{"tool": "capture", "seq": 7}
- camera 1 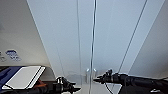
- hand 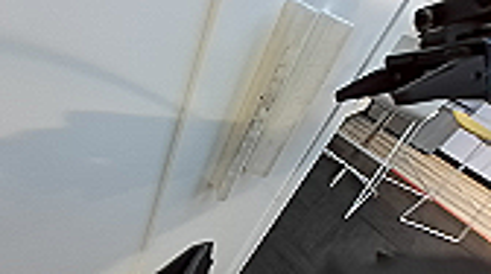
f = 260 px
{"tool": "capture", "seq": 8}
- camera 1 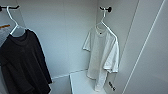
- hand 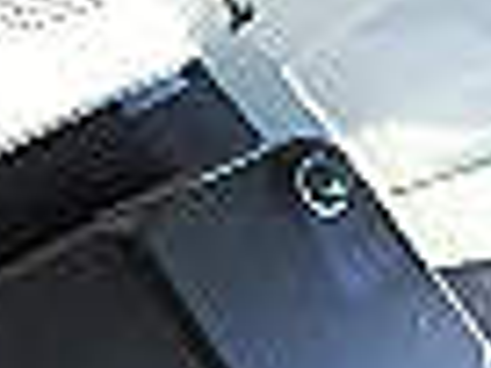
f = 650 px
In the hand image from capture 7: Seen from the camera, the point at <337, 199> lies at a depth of 195.1 centimetres.
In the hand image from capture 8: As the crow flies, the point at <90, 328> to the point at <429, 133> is 41.2 centimetres.
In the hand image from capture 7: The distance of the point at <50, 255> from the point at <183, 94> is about 17.4 centimetres.
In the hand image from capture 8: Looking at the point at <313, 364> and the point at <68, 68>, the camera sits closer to the point at <313, 364>.
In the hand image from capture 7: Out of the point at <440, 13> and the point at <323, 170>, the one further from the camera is the point at <323, 170>.
